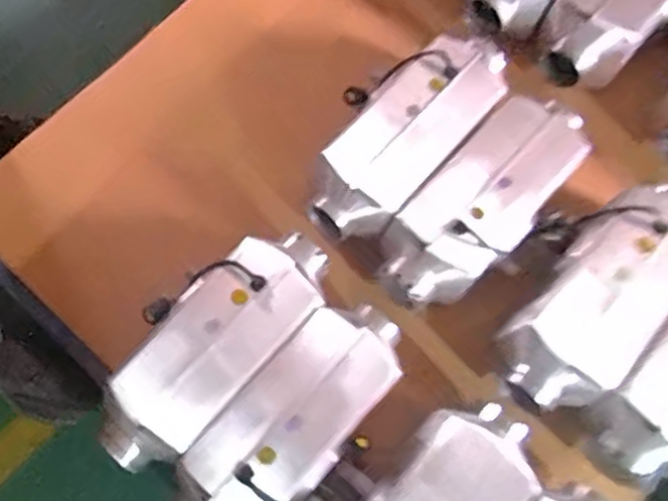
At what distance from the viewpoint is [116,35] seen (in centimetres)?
162.7

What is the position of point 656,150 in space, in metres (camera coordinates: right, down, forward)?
(0.499, -0.155, 1.160)

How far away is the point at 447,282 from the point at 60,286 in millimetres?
560

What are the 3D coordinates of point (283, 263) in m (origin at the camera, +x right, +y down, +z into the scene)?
(-0.071, 0.018, 0.917)

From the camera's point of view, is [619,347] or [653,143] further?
[653,143]

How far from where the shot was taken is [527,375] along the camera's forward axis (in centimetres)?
92.2

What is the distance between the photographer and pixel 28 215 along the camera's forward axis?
1025 millimetres

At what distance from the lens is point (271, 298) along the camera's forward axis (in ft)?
2.928

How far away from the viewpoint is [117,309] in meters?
0.946

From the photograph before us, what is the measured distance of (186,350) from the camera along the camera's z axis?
86.6 centimetres

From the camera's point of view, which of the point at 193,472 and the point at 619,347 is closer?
the point at 193,472

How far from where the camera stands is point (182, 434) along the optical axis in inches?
32.70

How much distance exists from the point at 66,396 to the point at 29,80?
0.856m

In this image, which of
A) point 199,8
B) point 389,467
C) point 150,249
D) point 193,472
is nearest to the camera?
point 193,472

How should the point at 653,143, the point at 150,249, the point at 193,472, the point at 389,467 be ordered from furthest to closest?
1. the point at 653,143
2. the point at 150,249
3. the point at 389,467
4. the point at 193,472

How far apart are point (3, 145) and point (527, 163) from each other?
34.45 inches

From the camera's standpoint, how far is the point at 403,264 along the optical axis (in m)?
0.962

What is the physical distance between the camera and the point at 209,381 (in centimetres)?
85.7

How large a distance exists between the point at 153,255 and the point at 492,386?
1.740ft

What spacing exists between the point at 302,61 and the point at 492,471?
30.14 inches

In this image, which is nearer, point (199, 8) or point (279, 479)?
point (279, 479)

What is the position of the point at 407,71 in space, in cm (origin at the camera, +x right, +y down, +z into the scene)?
(10.4, -26.1, 103.9)

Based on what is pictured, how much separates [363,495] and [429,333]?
27.2 centimetres
